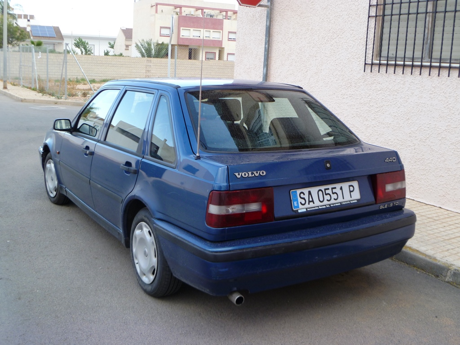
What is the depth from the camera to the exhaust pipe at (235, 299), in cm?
236.7
